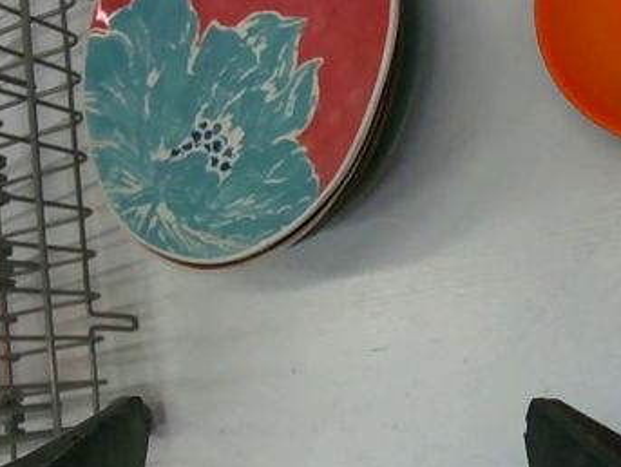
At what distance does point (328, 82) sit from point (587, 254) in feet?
0.483

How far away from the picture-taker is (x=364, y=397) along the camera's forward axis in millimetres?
397

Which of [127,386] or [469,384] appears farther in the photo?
[127,386]

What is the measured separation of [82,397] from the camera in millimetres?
530

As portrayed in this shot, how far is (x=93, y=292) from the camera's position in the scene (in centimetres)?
53.8

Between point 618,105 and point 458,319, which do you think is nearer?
point 618,105

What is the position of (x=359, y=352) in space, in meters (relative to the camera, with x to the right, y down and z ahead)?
(0.028, 0.068, 0.402)

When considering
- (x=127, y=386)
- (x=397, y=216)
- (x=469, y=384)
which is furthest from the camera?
(x=127, y=386)

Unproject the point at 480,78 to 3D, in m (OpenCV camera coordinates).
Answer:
(0.088, -0.080, 0.375)

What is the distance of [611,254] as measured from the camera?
0.327 metres

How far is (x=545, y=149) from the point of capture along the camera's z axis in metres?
0.351

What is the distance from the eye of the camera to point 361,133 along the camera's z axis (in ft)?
1.022

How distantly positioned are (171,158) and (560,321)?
0.226m

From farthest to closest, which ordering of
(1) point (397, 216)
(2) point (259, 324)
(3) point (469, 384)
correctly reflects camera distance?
1. (2) point (259, 324)
2. (1) point (397, 216)
3. (3) point (469, 384)

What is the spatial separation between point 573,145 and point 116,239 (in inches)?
13.05

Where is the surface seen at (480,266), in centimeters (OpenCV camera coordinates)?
(8.8, 1.7, 36.4)

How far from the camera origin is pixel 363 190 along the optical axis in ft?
1.347

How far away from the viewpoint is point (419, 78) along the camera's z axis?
39.7 centimetres

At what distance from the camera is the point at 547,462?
12.9 cm

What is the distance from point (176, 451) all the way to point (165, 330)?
0.084m

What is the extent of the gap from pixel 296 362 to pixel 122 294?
0.163m

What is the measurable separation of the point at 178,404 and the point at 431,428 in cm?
19.2

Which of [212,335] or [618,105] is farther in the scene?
[212,335]
